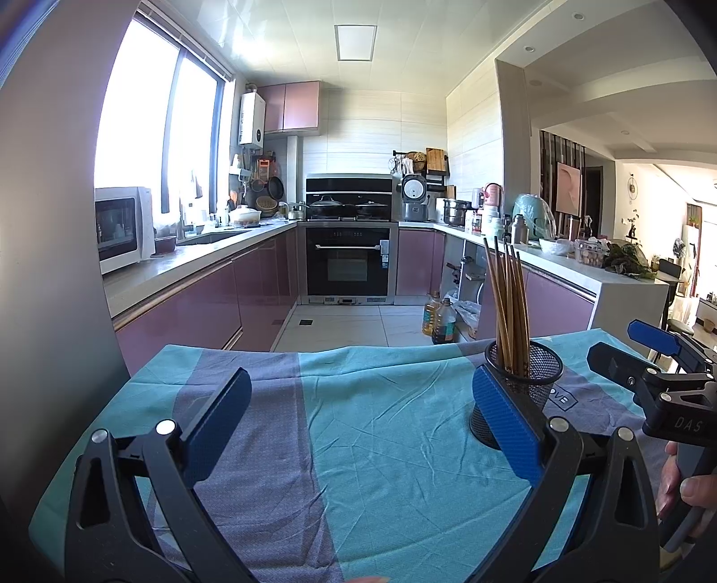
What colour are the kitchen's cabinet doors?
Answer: The cabinet doors are a pinkish purple.
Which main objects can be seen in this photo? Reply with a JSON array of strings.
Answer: ["microwave", "window", "oven", "cabinets", "countertop", "chopsticks", "mesh holder", "tablecloth", "bottles", "ceiling light", "gripper"]
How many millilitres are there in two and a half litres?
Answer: There are 2,500 millilitres in two and a half litres.
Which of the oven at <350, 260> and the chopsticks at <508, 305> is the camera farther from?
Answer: The oven.
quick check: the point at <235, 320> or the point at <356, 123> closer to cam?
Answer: The point at <235, 320>.
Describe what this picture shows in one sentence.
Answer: A gripper is held over a cloth-covered table with a mesh cup of thin wooden sticks, with a bright kitchen in the background.
